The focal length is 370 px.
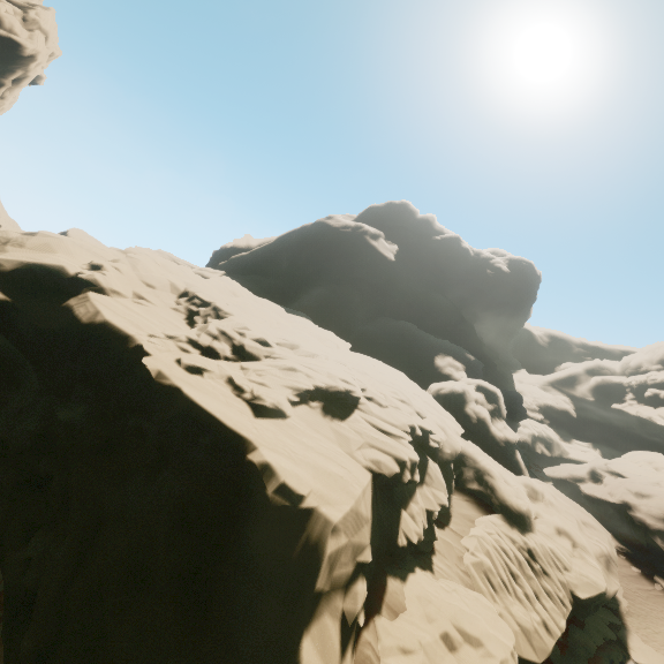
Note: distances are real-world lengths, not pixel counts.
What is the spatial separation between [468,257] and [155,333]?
57.0 meters

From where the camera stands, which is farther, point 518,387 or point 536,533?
point 518,387

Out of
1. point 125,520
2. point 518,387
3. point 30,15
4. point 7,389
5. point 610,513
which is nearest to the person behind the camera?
point 125,520

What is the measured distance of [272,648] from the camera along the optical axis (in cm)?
883

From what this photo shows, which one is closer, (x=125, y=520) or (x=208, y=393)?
(x=125, y=520)

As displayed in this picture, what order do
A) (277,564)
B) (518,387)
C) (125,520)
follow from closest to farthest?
1. (277,564)
2. (125,520)
3. (518,387)

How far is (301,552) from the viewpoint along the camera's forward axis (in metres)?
9.92

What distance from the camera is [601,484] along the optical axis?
37.1 metres

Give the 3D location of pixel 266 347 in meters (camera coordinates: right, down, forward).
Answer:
(-3.23, 0.76, 18.51)

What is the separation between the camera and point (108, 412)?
43.7 feet

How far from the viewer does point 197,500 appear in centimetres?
1046

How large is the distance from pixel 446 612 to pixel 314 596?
6.54 meters

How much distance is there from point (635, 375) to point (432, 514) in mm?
71332

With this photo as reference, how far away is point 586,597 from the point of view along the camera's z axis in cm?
1878

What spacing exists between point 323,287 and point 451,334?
21.0m

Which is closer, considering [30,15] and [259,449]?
[259,449]

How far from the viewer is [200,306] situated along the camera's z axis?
19804 mm

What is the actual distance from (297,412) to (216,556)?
235 inches

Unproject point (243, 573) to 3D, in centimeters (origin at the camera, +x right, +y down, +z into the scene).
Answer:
(-226, 621, 958)

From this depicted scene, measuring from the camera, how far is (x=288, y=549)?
989 centimetres

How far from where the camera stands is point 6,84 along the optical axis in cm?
5121

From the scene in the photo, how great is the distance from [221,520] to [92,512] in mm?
4129

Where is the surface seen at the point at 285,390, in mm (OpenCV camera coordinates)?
(-1911, 2387, 15283)
